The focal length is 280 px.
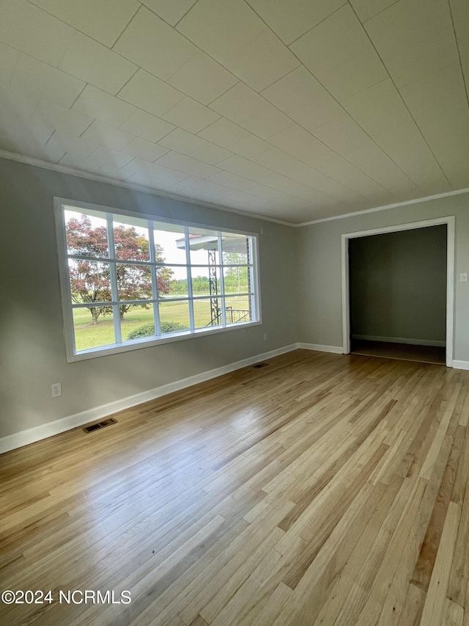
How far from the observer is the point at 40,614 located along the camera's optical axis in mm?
1158

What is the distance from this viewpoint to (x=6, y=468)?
2.20 meters

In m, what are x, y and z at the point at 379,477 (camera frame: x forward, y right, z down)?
(1.90, 1.00, 1.13)

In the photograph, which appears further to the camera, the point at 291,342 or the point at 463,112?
the point at 291,342

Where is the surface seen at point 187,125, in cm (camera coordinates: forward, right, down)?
(208, -36, -141)

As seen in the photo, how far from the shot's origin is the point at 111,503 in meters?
1.77

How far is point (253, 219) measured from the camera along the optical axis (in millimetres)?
4852

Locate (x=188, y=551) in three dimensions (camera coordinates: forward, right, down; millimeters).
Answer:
(1412, -234, 1217)

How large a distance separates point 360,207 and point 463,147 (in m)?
2.05

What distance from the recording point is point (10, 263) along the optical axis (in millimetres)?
2459

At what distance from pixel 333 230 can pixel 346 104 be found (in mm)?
3553

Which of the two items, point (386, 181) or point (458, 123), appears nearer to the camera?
point (458, 123)

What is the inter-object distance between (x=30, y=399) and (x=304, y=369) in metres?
3.55

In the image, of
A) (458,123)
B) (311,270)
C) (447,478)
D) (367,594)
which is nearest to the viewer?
(367,594)

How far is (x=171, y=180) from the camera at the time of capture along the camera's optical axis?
3.12m

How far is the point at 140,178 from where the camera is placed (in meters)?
3.05

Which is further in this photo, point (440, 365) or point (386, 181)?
point (440, 365)

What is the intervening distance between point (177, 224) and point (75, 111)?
189 centimetres

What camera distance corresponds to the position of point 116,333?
3.26 metres

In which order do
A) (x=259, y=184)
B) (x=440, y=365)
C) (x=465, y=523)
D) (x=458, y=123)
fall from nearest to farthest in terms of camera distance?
(x=465, y=523) < (x=458, y=123) < (x=259, y=184) < (x=440, y=365)

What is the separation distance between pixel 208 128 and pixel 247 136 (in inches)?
13.3

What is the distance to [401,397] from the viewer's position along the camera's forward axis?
3.18 metres

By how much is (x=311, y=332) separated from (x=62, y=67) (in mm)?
5283
